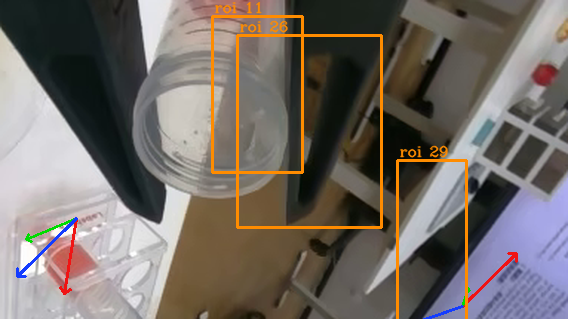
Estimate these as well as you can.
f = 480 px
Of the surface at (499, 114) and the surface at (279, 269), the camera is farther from the surface at (279, 269).
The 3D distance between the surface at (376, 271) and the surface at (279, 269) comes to 1.52 m.
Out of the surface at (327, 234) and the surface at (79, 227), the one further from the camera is the surface at (327, 234).
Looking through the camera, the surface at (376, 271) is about 1.64 m away.
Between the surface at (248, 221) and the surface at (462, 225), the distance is 1.49 m.
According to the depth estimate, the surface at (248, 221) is 2.33 m from the camera.
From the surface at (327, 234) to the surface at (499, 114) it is 1.93 m.
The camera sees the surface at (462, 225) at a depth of 3.06 m.
